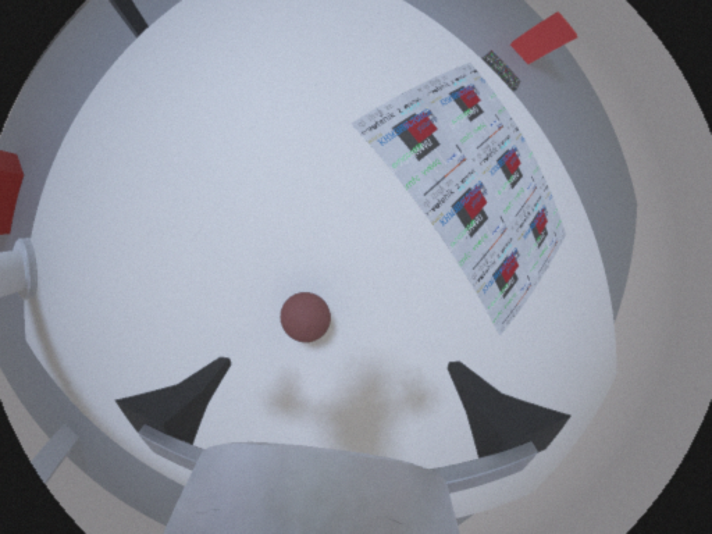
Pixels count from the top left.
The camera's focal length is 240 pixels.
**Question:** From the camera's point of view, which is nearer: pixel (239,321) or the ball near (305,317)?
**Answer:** ball near (305,317)

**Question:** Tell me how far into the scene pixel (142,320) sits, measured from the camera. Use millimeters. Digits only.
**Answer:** 160

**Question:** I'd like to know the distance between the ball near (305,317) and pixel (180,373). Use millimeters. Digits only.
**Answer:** 161

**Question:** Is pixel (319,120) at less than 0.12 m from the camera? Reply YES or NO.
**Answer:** NO

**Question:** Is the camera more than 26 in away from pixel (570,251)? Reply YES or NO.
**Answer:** NO

